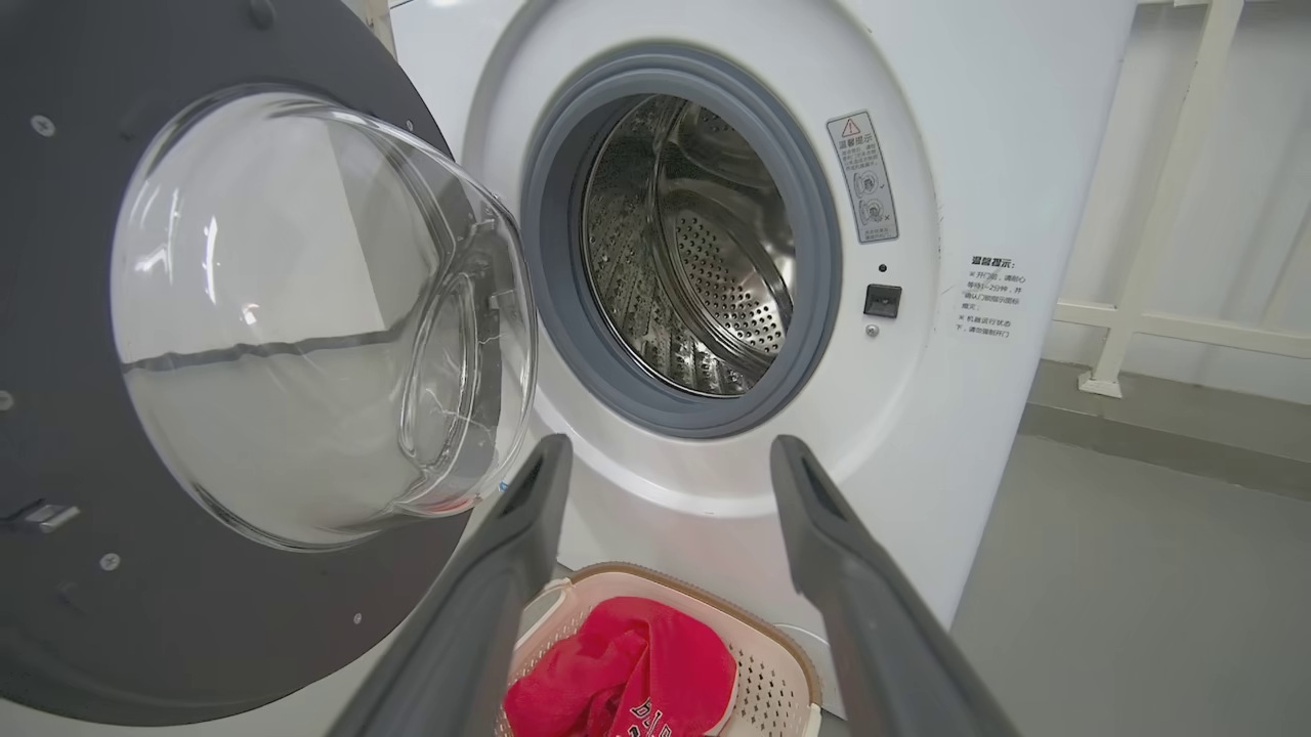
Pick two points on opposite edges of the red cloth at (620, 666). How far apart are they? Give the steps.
Physical span ≈ 18.4 cm
Endpoints: (535, 666), (735, 666)
Apparent span = 735 - 535 = 200 px
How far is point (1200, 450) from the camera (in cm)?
81.4
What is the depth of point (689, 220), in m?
0.72
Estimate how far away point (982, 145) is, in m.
0.26
